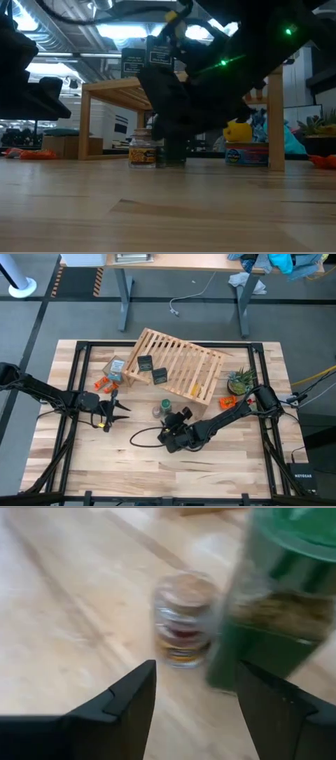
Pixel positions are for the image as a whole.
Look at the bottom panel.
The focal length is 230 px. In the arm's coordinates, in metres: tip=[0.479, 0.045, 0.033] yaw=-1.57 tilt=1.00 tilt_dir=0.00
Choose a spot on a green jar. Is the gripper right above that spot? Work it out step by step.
Green jar: pixel (289, 599)
Where the gripper would land: (192, 703)
Gap right in the picture: about 0.032 m
Gap up in the picture: about 0.010 m
Picture right, in the arm's axes = (cos(yaw), sin(yaw)) = (cos(-1.57), sin(-1.57)) = (0.001, -1.000)
Picture up, in the arm's axes = (-sin(yaw), cos(yaw)) = (1.000, 0.001)
Move = gap right * picture right + gap up * picture up = 0.032 * (0.001, -1.000) + 0.010 * (1.000, 0.001) = (0.010, -0.032) m
Goal = tip + move = (0.479, 0.045) + (0.010, -0.032) = (0.489, 0.013) m
Length of the move = sqrt(0.010^2 + (-0.032)^2) = 0.034 m
Lined up (within 0.02 m)? 0.034 >= 0.02, so no
